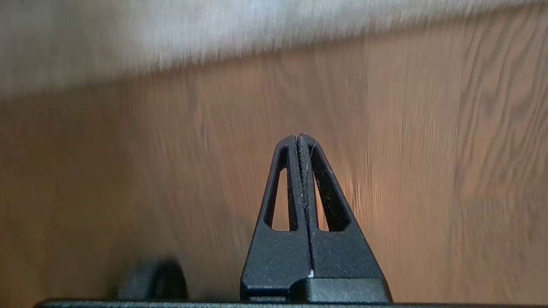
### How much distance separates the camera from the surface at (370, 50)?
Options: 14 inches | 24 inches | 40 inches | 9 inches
14 inches

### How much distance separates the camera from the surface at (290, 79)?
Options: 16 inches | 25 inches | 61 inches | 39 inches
16 inches

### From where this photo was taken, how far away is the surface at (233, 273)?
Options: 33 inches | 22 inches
22 inches

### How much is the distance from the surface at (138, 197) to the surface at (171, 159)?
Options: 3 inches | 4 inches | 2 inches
4 inches

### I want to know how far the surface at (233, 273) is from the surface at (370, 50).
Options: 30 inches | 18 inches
18 inches

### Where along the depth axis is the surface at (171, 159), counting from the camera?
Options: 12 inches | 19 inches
19 inches

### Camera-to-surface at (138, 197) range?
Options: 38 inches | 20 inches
20 inches

